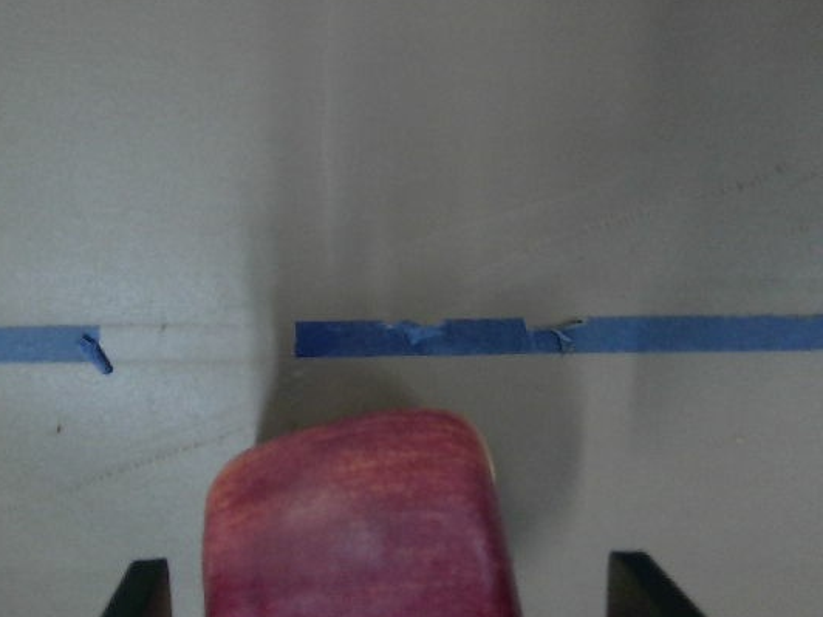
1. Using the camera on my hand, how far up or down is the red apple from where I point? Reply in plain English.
Approximately 15 mm up.
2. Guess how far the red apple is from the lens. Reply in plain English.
Depth: 132 mm.
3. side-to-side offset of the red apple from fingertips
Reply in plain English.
Around 7 mm to the left.
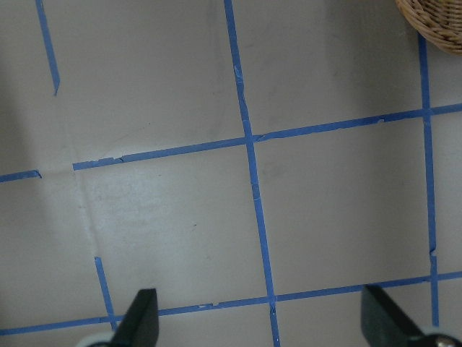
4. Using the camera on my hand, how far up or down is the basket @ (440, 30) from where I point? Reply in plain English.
Approximately 191 mm up.
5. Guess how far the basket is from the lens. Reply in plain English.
Depth: 351 mm.
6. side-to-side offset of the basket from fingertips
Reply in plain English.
Around 208 mm to the right.
